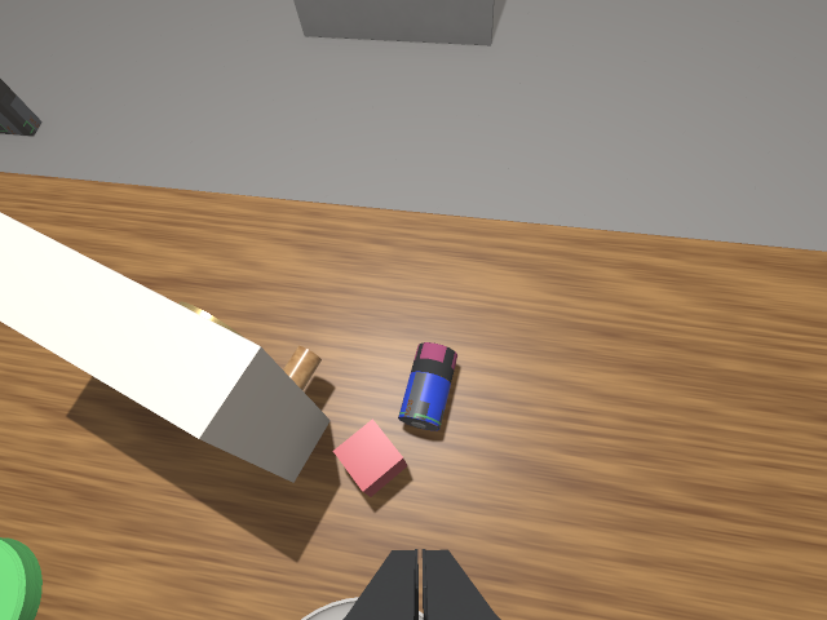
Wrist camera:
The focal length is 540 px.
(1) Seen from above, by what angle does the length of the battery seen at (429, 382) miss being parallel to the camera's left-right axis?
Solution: 75 deg
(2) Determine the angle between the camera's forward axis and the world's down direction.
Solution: 25 deg
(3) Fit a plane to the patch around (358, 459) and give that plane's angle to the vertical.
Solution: 90 deg
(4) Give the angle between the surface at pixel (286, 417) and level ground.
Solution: 90 deg
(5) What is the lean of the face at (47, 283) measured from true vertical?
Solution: 90 deg
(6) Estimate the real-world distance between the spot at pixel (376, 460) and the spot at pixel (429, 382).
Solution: 7 centimetres
